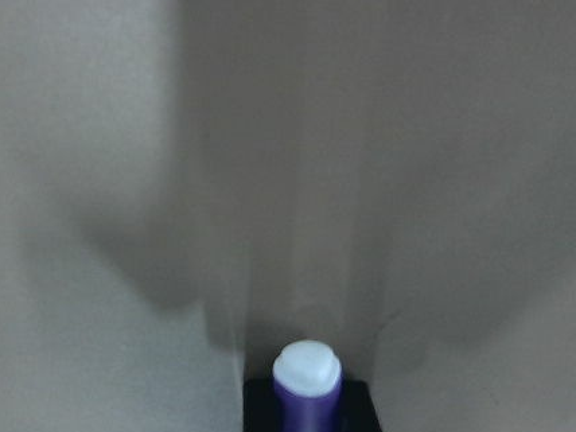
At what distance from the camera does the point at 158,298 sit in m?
0.142

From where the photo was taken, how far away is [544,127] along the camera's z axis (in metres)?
0.132

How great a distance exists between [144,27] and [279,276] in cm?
6.1

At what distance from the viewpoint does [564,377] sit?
0.537 feet

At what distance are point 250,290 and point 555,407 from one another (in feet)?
0.289

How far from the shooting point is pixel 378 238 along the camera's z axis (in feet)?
0.461

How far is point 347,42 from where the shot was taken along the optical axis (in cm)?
12.0

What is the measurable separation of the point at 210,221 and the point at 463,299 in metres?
0.063

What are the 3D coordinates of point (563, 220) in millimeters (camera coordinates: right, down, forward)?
(61, 1, 143)

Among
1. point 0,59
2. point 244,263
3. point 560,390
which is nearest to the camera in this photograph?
point 0,59

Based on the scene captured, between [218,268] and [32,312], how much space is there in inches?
1.72

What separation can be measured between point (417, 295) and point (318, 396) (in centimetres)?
3.3

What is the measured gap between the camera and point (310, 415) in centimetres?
14.1

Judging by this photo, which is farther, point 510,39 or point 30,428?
point 30,428

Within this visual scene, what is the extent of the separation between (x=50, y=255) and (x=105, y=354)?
0.095 feet

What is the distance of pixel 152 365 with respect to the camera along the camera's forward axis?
0.491 feet

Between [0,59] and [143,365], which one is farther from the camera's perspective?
[143,365]

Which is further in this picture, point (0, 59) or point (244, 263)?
point (244, 263)

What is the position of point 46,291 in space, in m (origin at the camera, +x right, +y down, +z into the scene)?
(-0.054, 0.017, 0.138)

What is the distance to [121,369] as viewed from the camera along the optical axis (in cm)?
14.9

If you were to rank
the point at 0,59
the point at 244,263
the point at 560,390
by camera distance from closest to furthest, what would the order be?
the point at 0,59 < the point at 244,263 < the point at 560,390

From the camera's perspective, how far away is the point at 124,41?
0.380 ft

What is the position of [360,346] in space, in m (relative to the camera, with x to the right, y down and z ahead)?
(0.017, 0.032, 0.153)
